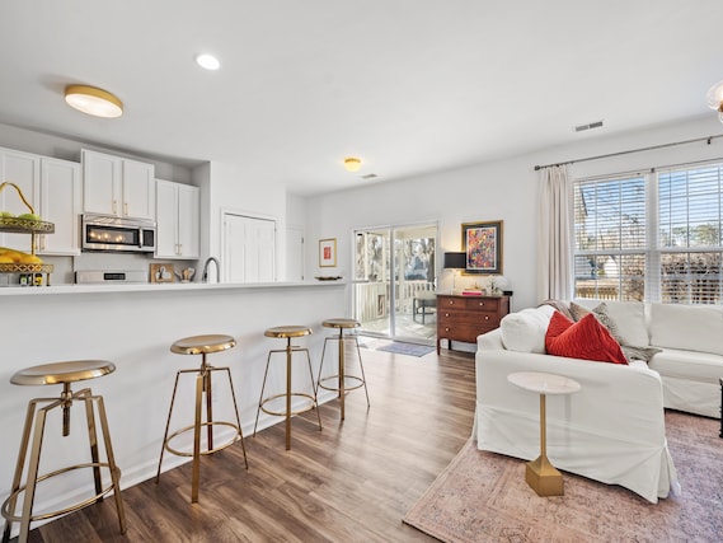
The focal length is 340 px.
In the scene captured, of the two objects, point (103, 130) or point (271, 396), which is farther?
point (103, 130)

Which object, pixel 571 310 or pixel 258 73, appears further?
pixel 571 310

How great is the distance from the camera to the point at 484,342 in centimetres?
235

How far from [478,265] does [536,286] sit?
2.71ft

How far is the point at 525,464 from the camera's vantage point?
206cm

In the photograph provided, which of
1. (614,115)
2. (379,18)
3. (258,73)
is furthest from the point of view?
(614,115)

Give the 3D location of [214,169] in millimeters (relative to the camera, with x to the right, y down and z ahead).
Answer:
(-2070, -1431, 4872)

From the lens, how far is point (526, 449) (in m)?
2.09

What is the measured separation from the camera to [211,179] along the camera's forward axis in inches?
190

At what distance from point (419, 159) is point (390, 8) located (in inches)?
110

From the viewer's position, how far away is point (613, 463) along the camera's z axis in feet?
6.02

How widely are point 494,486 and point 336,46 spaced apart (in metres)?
2.90

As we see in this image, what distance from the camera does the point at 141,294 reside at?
1990mm

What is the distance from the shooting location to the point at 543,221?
169 inches

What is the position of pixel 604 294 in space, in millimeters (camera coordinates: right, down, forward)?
(2884, 271, 4065)

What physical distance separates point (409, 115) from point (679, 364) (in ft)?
10.4

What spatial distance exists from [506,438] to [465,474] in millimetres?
391

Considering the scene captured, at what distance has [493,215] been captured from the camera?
4.83m

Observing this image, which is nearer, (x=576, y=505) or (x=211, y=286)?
(x=576, y=505)

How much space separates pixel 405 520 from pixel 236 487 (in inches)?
36.4

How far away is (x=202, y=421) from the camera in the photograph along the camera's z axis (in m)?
2.26

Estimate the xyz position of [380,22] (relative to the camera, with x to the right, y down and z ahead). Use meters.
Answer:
(0.12, -1.55, 2.14)

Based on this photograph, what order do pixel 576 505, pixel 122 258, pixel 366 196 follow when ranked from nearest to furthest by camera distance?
pixel 576 505 < pixel 122 258 < pixel 366 196
